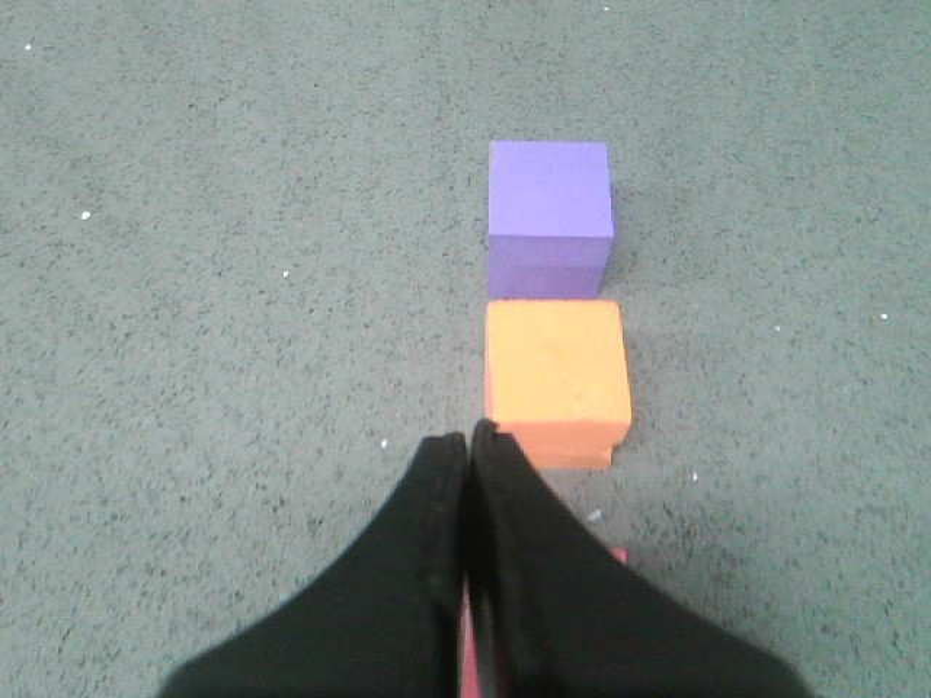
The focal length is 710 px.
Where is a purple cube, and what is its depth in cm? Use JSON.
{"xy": [550, 224], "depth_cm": 34.6}
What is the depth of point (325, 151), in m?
0.450
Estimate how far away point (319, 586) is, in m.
0.073
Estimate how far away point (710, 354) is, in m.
0.378
